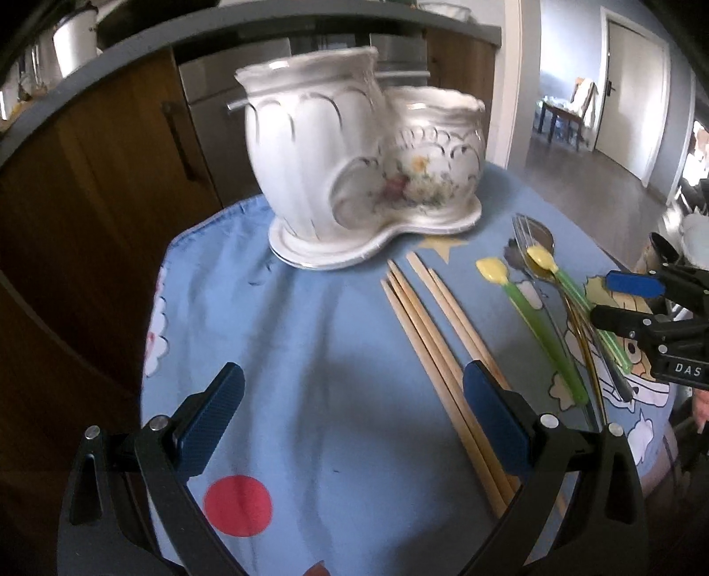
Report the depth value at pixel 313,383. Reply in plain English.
Pixel 313,383 sits 149 mm from the camera.
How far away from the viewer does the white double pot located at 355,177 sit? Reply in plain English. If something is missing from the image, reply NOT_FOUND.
The white double pot located at 355,177 has a depth from the camera of 142 mm.
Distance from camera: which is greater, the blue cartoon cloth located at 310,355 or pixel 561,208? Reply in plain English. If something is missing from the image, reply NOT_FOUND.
From the camera's viewpoint, the farther of the blue cartoon cloth located at 310,355 and pixel 561,208 is pixel 561,208.
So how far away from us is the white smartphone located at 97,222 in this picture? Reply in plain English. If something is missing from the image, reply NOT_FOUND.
NOT_FOUND
